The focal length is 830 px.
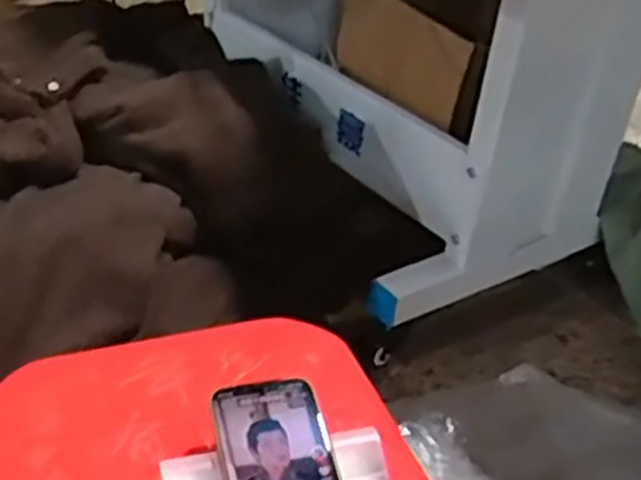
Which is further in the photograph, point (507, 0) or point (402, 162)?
point (402, 162)

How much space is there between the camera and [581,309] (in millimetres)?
1552

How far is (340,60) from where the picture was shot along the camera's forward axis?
1838 mm

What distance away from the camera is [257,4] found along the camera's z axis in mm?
1828

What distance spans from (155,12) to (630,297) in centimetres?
95.2

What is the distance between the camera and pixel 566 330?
5.048 feet

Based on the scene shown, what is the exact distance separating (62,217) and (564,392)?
0.847 m

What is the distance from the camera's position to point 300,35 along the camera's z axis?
71.96 inches

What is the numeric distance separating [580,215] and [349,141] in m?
0.417

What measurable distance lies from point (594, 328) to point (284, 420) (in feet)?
3.562

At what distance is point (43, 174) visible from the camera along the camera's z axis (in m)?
1.058

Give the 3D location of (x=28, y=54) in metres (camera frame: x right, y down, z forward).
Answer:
(-0.412, -0.262, 1.169)

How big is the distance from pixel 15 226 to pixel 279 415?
59.5 centimetres

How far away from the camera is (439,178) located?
1387 millimetres

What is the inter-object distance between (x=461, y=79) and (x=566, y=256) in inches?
14.25

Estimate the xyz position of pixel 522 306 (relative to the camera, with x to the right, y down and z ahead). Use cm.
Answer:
(35.5, 12.5, 156.0)

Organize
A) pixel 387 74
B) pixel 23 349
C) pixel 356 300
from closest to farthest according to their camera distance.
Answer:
pixel 23 349, pixel 356 300, pixel 387 74

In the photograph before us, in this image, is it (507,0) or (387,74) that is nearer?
(507,0)

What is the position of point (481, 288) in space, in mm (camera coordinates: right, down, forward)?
(273, 88, 1505)

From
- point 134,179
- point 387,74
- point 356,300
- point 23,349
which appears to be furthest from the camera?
point 387,74

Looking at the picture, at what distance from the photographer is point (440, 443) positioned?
1.257m

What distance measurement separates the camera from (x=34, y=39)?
118.3 cm
